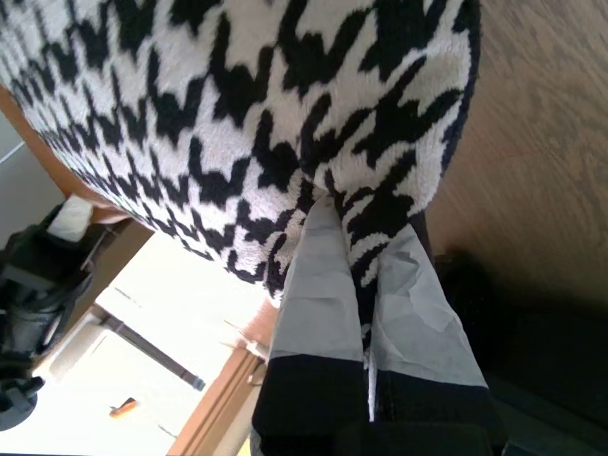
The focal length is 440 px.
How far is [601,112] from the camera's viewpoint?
357 millimetres

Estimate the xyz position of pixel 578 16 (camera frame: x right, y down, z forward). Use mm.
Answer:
(202, -155, 316)

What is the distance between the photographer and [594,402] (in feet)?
1.31

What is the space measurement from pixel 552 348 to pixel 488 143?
23.0 cm

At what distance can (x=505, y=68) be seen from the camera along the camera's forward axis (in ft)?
1.23

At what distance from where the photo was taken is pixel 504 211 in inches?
19.61

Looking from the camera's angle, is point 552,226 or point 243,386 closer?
point 552,226

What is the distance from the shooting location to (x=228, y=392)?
1.60 m

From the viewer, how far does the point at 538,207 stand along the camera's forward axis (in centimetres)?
46.8

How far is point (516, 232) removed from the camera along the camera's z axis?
1.680 ft

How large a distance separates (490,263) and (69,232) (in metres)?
0.50

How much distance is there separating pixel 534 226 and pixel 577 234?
0.04m

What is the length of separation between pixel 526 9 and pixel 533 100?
80 millimetres

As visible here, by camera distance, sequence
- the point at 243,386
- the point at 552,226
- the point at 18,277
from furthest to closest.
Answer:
the point at 243,386
the point at 552,226
the point at 18,277

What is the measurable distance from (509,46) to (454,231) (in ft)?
0.86

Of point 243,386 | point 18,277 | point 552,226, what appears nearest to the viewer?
point 18,277

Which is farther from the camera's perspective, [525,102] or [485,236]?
[485,236]

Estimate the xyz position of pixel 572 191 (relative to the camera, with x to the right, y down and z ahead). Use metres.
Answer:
(0.268, -0.036, 0.429)

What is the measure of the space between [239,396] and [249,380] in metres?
0.07

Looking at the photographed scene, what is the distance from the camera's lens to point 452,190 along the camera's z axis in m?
0.52

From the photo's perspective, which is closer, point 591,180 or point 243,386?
point 591,180

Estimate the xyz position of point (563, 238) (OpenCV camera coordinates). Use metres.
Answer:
(0.290, 0.012, 0.479)

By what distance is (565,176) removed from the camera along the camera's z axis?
421mm
